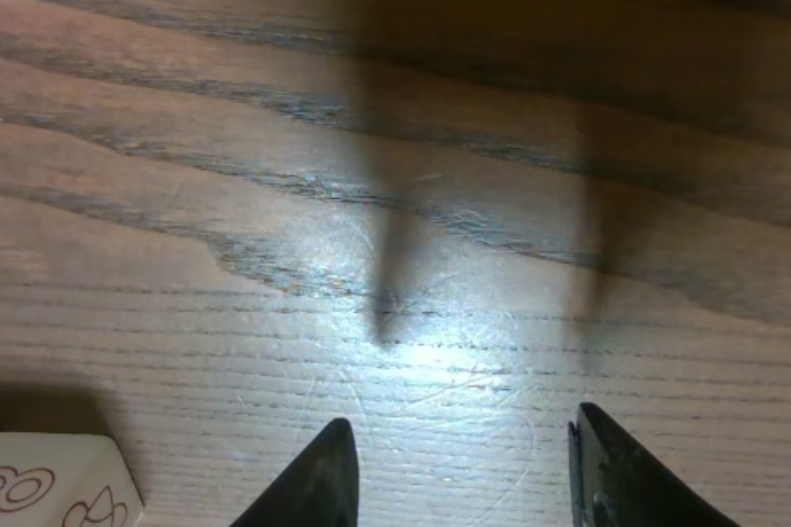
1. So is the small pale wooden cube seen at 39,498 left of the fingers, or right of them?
left
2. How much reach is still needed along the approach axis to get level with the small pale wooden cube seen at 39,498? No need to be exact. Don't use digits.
eleven millimetres
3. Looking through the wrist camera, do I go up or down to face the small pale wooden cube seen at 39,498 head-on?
down
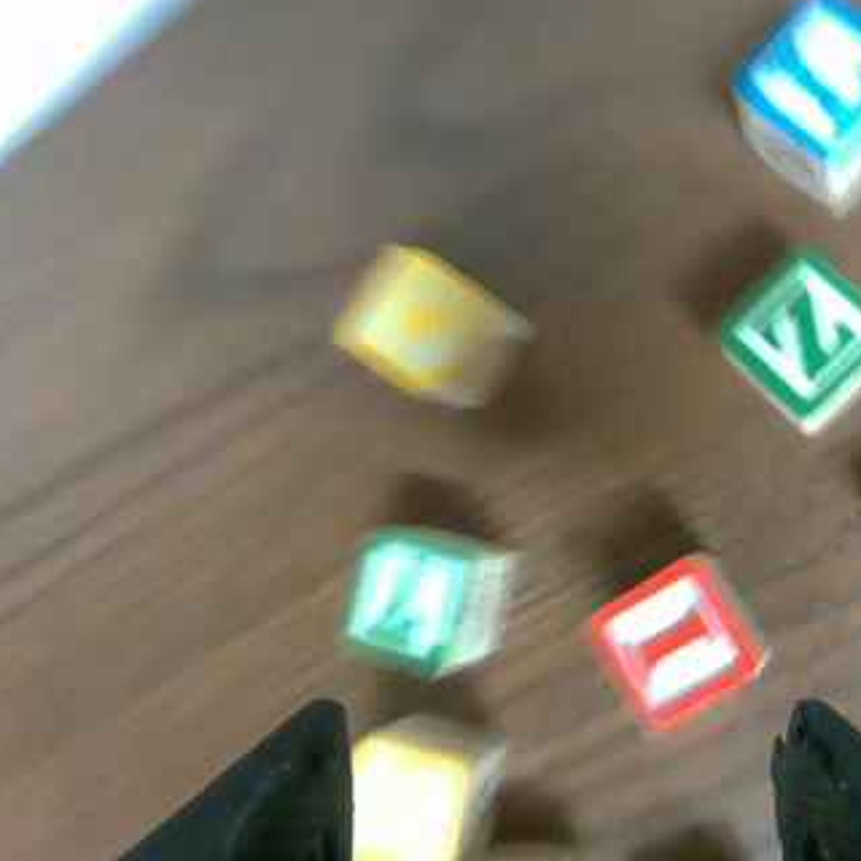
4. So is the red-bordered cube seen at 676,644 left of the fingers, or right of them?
right
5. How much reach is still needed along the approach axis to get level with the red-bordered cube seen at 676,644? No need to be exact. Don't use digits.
eighty-seven millimetres
